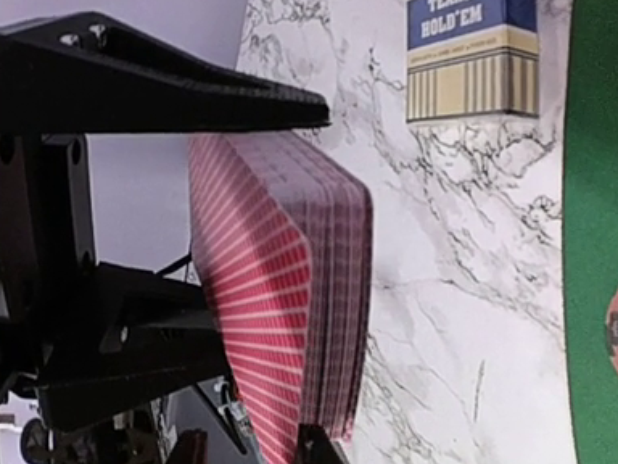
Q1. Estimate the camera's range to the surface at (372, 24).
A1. 30.6 cm

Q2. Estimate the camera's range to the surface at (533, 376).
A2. 20.3 cm

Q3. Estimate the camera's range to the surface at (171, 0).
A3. 51.8 cm

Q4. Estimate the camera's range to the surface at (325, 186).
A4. 9.5 cm

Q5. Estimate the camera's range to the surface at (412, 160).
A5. 27.7 cm

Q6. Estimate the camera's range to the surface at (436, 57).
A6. 22.4 cm

